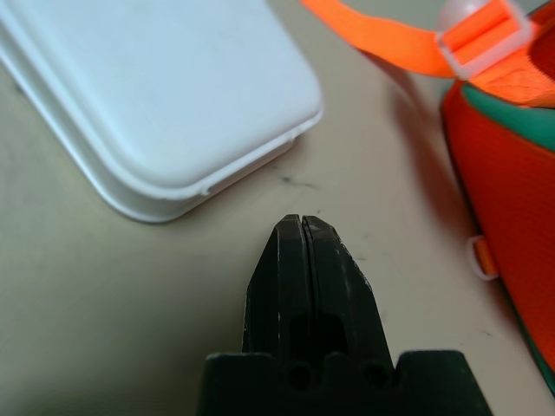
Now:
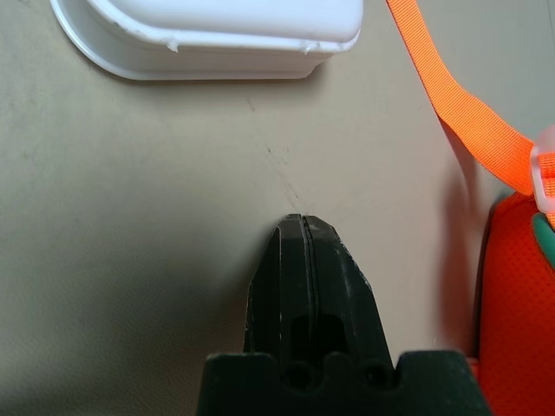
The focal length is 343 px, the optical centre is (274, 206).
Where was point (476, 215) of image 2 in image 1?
[428, 116]
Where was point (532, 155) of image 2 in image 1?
[437, 40]
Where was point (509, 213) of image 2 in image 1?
[453, 102]
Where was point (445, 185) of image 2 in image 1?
[388, 101]
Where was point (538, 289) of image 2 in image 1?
[497, 148]
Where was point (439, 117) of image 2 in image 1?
[358, 48]
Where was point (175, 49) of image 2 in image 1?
moved
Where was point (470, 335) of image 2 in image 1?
[467, 217]
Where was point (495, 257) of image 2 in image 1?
[458, 143]
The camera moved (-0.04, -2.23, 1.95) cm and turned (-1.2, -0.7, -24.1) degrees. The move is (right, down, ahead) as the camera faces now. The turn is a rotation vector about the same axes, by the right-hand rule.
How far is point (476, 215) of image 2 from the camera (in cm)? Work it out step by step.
In image 1: (428, 116)
Lens distortion: small
Without the rotation = (428, 116) rotated by (1.2, 0.7, 24.1) degrees = (459, 180)
Disparity in y = 180 - 215 = -35 px
Pixels from centre = 180 - 206 = -26 px
Depth = (focal length × move down - pixels from centre × move ahead) / disparity = (343 × (-2.23) - (-26) × 1.95) / (-35) = (-764.89 - (-50.7)) / (-35) = -714.19 / (-35) = 20.4 cm
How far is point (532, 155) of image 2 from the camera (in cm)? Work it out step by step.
In image 1: (437, 40)
Lens distortion: small
Without the rotation = (437, 40) rotated by (1.2, 0.7, 24.1) degrees = (499, 114)
Disparity in y = 114 - 155 = -41 px
Pixels from centre = 114 - 206 = -92 px
Depth = (focal length × move down - pixels from centre × move ahead) / disparity = (343 × (-2.23) - (-92) × 1.95) / (-41) = (-764.89 - (-179.4)) / (-41) = -585.49 / (-41) = 14.3 cm
